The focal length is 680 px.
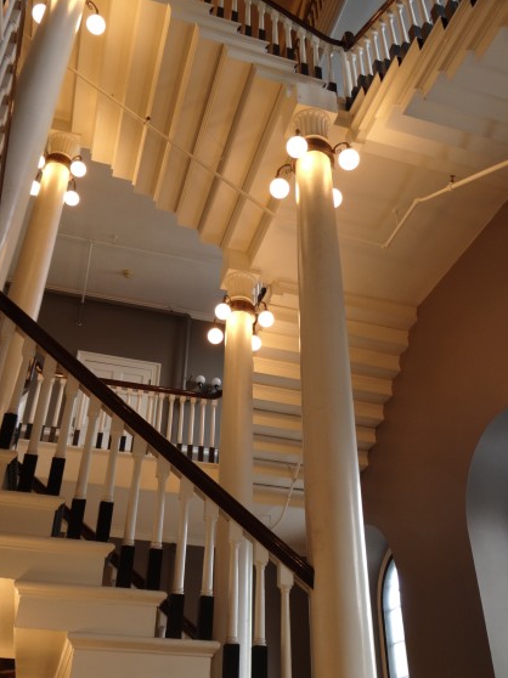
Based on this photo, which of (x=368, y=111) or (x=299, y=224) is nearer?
(x=299, y=224)

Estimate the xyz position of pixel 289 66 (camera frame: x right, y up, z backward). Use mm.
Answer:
(301, 2296, -5712)

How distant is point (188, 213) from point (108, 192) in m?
2.98

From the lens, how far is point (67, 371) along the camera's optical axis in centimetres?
344

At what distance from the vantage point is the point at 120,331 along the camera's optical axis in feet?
36.8

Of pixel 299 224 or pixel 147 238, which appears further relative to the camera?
pixel 147 238

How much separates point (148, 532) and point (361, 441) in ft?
9.28

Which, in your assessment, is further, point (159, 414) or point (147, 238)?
point (147, 238)

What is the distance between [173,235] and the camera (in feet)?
34.1

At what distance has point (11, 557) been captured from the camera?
9.64ft

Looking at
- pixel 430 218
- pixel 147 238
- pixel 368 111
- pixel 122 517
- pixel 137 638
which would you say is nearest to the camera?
pixel 137 638

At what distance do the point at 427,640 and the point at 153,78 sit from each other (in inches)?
221

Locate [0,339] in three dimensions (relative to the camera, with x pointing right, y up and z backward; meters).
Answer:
(-1.32, 0.00, -3.55)

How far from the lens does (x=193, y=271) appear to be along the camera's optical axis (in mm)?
10989

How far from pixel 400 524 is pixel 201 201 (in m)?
3.87

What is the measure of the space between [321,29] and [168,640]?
8.11 metres

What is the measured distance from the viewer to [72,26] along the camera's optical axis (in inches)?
187

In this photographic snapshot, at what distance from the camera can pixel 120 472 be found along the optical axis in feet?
23.3

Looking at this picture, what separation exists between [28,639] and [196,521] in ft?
17.2

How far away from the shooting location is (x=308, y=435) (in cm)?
385

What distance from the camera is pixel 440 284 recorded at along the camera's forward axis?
7.21m

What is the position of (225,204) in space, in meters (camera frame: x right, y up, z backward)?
(-0.29, 1.35, -6.82)

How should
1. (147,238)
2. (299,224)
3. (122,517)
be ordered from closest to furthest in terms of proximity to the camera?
(299,224)
(122,517)
(147,238)
